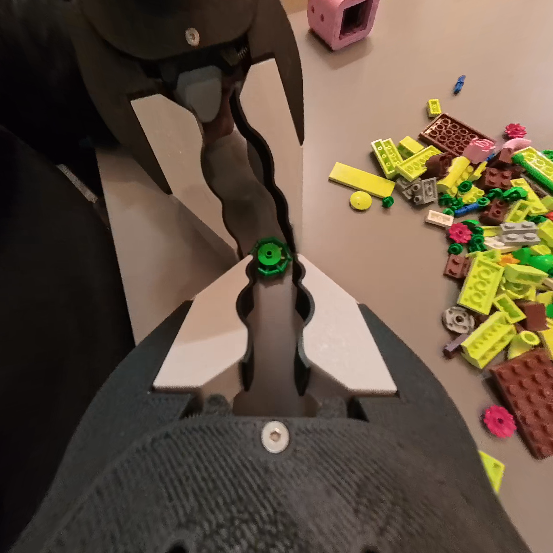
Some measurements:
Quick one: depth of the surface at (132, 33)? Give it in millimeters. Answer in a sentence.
Relative to the camera, the surface at (132, 33) sits at a depth of 93 mm.
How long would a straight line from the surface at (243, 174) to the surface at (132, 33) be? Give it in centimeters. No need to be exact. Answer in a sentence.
From the surface at (243, 174) to the surface at (132, 33) it is 10 cm.
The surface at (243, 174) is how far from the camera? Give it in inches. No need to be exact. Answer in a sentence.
From the viewpoint of this photo, the surface at (243, 174) is 7 in away.
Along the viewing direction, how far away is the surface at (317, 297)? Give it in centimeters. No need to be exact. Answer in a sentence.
The distance between the lens and the surface at (317, 297) is 10 cm.
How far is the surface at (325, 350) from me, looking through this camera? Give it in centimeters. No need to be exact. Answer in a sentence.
From where the picture was taken, the surface at (325, 350) is about 7 cm away.
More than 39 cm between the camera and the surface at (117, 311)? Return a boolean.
False
